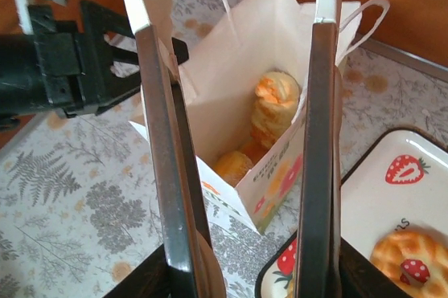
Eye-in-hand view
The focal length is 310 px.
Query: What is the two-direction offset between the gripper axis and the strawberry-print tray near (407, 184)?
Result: Right 23.7 cm, down 19.0 cm.
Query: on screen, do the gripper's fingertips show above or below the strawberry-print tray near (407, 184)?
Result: Below.
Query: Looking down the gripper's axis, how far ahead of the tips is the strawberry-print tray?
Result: Approx. 31.8 cm.
